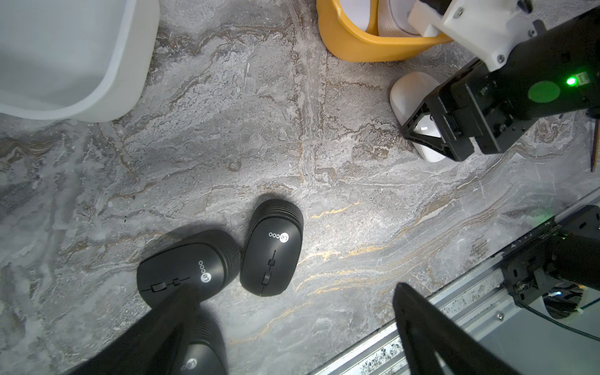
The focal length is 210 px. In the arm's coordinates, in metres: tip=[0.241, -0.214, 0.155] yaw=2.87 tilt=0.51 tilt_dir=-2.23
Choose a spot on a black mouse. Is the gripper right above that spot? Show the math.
Black mouse: pixel (273, 245)
Where the gripper would land: (272, 234)
Offset right in the picture ≈ 0.002 m
Offset up in the picture ≈ -0.010 m
Picture right, in the arm's axes = (cos(yaw), sin(yaw)) = (cos(2.87), sin(2.87)) = (-0.963, 0.268)
Picture up, in the arm's axes = (-sin(yaw), cos(yaw)) = (-0.268, -0.963)
Move = offset right × picture right + offset up × picture up = 0.002 × (-0.963, 0.268) + (-0.010) × (-0.268, -0.963) = (0.001, 0.010) m
Target = tip + move = (0.241, -0.214) + (0.001, 0.010) = (0.242, -0.204) m
Distance to move = √(0.001² + 0.010²) = 0.010 m
Lined up (within 0.02 m)? 0.010 < 0.02, so yes
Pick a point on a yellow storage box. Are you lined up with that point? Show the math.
Yellow storage box: pixel (353, 44)
Where the gripper would land: (272, 234)
Offset right in the picture ≈ 0.078 m
Offset up in the picture ≈ 0.173 m
Picture right, in the arm's axes = (cos(yaw), sin(yaw)) = (cos(2.87), sin(2.87)) = (-0.963, 0.268)
Picture up, in the arm's axes = (-sin(yaw), cos(yaw)) = (-0.268, -0.963)
Move = offset right × picture right + offset up × picture up = 0.078 × (-0.963, 0.268) + 0.173 × (-0.268, -0.963) = (-0.121, -0.146) m
Target = tip + move = (0.241, -0.214) + (-0.121, -0.146) = (0.120, -0.360) m
Distance to move = √((-0.121)² + (-0.146)²) = 0.190 m
Lined up (within 0.02 m)? 0.190 ≥ 0.02, so no
